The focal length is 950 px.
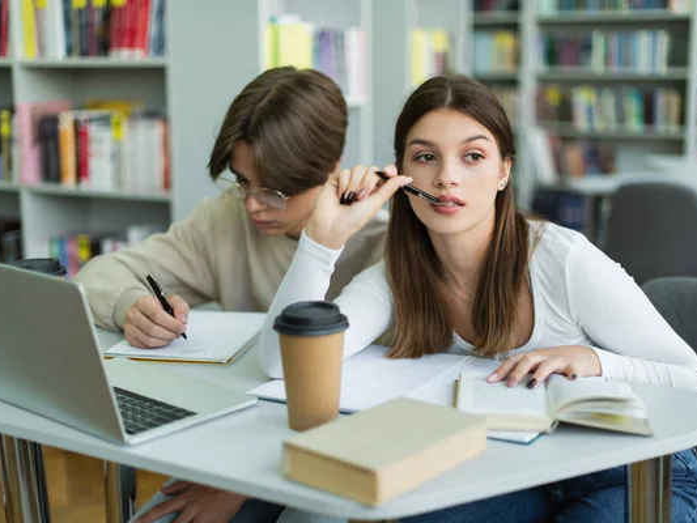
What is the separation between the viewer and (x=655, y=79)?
6289 millimetres

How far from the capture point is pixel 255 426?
4.06 ft

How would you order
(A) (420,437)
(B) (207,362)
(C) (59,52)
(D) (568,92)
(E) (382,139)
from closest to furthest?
(A) (420,437)
(B) (207,362)
(C) (59,52)
(E) (382,139)
(D) (568,92)

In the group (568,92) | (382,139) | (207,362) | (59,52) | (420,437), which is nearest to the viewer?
(420,437)

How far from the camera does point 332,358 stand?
3.83 feet

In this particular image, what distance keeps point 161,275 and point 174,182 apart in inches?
44.1

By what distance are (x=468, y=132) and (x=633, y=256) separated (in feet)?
6.17

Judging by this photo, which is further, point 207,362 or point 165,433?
point 207,362

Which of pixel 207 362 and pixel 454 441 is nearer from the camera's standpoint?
pixel 454 441

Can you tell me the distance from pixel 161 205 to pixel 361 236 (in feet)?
5.65

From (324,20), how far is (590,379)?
2.46 meters

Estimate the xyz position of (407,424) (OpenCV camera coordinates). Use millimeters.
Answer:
(67, 185, 1077)

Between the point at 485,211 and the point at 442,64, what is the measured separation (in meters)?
3.51

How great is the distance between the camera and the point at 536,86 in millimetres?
6658

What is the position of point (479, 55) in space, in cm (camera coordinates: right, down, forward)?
(94, -148, 679)

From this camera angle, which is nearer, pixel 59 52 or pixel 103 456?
pixel 103 456

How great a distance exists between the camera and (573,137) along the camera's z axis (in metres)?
6.64

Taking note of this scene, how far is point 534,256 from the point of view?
5.20ft

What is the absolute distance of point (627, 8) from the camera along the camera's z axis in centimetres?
608

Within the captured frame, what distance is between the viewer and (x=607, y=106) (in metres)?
6.30

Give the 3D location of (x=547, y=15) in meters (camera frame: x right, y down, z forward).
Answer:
(1.35, -1.67, 6.40)

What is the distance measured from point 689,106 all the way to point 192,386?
530 cm

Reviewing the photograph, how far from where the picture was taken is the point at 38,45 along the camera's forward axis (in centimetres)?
351
